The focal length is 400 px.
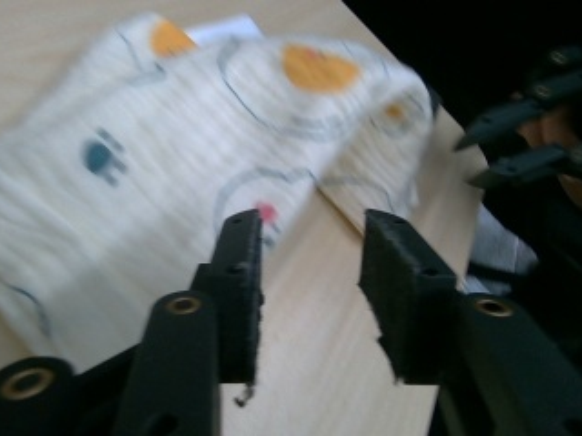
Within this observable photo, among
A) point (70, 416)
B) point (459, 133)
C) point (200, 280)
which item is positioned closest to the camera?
point (70, 416)

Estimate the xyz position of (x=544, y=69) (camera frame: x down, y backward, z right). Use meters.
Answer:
(-0.084, -0.226, 0.144)

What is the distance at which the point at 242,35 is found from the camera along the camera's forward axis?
0.260m

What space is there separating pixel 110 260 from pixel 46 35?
0.386 feet

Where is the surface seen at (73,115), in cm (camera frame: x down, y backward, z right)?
(-4.0, -15.2, -8.5)

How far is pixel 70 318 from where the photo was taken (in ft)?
0.399

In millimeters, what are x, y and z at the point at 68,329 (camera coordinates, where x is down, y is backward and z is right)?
(35, -119, -69)

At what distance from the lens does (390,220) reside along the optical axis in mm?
98

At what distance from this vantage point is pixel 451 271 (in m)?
0.076

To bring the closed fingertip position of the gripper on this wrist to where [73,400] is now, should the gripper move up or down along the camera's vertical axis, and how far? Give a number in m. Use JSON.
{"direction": "down", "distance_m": 0.019}

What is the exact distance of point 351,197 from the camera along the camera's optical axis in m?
0.237

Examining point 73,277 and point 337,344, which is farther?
point 337,344

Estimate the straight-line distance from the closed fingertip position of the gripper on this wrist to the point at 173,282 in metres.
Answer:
0.061

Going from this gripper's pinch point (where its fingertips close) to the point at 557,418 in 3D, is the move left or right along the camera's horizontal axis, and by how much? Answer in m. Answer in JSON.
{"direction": "right", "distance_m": 0.026}

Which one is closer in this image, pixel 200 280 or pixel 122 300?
pixel 200 280

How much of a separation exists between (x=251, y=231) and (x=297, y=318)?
106 mm

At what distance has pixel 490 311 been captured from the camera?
0.231 ft

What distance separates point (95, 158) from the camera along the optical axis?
0.148 metres

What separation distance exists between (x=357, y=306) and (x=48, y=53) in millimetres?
195

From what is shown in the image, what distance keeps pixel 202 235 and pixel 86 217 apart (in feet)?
0.141

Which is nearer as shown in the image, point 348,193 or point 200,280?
point 200,280

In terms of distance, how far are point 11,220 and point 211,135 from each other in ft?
0.264

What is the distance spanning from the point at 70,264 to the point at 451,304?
12.3cm

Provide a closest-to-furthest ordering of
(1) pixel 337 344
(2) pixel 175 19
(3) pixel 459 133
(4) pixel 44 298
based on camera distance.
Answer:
(4) pixel 44 298 → (1) pixel 337 344 → (2) pixel 175 19 → (3) pixel 459 133

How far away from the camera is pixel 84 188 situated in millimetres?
144

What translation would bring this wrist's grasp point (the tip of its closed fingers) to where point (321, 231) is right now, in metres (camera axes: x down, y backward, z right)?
(0.000, -0.109, 0.011)

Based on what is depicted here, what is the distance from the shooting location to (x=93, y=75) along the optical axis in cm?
17.8
